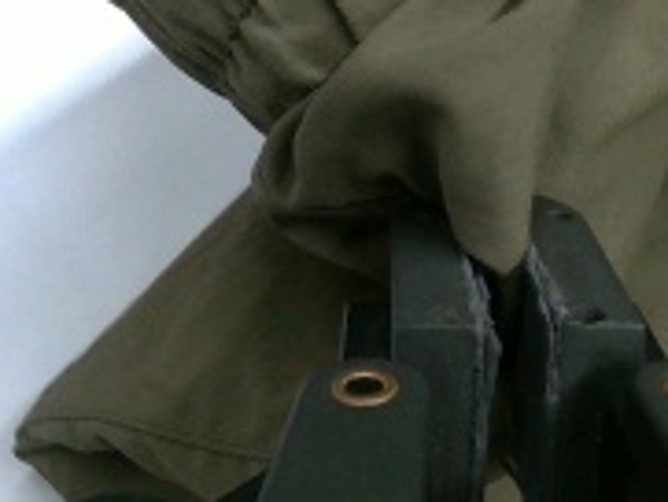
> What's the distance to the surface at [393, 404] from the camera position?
I'd estimate 6.9 cm.
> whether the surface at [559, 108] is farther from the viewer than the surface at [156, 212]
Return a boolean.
False
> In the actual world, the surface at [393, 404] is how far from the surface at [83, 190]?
Looks like 13.5 cm.
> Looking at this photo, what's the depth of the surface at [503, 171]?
Around 8.8 cm.
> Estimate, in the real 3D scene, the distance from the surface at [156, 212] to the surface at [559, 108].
That's roughly 10.8 cm.
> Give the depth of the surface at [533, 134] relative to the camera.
9.0 cm.
